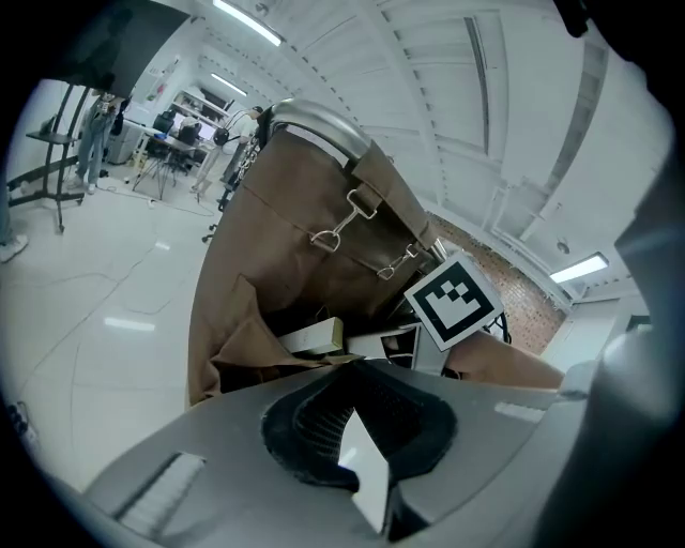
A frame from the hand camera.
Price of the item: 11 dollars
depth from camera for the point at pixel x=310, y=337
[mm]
Close to 161 mm.

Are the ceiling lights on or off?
The ceiling lights are on.

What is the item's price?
The item's price is 11 dollars.

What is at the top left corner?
A large dark screen on a stand

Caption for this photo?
A wrist-level fisheye view shows a brown bag with metal clasps in a bright white workspace.

